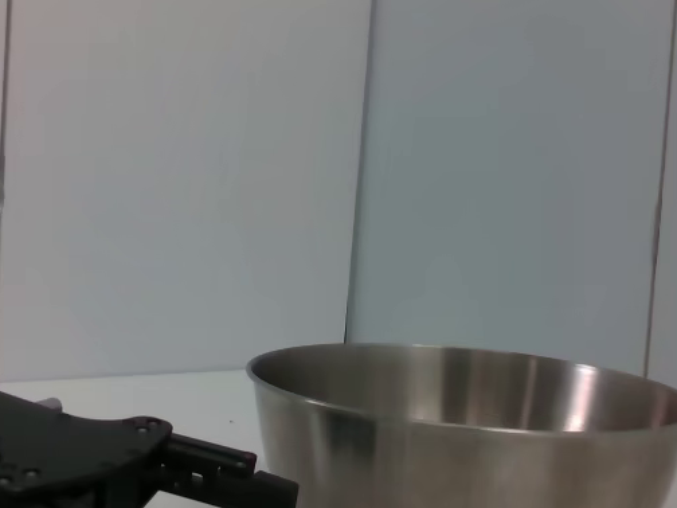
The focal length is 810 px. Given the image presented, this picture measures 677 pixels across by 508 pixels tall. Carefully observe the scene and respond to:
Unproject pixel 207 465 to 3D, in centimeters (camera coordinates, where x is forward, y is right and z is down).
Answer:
(29.4, -4.7, 7.7)

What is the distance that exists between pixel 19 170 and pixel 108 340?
0.616ft

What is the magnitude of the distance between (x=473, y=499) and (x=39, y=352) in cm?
57.9

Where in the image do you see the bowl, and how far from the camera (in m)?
(474, 465), 0.308 m

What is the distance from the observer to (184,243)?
859 mm

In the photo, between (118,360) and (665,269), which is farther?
(118,360)

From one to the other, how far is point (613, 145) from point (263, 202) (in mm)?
377

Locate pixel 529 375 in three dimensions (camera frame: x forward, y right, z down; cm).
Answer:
(47.1, 11.1, 7.0)

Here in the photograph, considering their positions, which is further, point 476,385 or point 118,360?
point 118,360

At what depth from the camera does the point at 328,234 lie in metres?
0.968

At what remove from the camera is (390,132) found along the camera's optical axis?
3.129ft

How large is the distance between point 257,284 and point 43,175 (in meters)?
0.261

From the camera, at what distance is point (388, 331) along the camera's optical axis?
0.956 metres

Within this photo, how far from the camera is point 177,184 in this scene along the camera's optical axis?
0.848 meters

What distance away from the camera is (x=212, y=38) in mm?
854

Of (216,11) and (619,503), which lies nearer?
(619,503)

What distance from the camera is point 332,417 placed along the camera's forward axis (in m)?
0.333

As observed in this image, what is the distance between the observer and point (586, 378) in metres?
0.448
